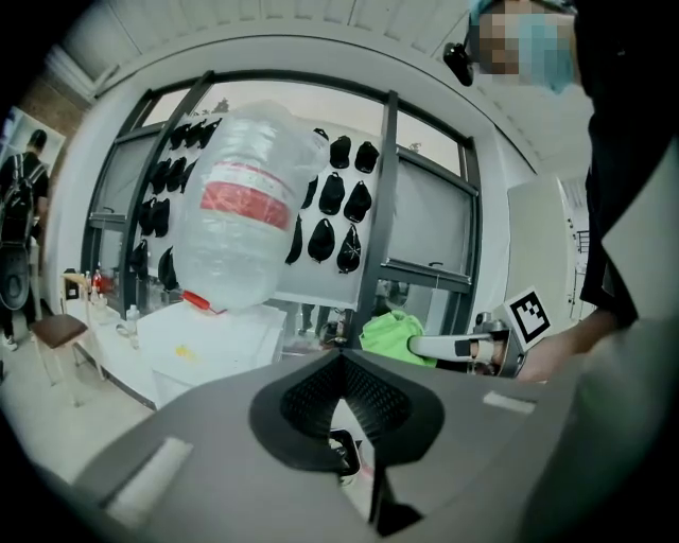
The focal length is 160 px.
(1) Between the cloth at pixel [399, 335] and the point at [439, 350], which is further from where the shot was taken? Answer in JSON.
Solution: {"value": "cloth at pixel [399, 335]"}
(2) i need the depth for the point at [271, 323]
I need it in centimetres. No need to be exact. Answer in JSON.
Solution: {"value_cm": 35}
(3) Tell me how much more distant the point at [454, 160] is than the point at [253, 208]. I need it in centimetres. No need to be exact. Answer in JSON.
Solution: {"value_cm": 88}
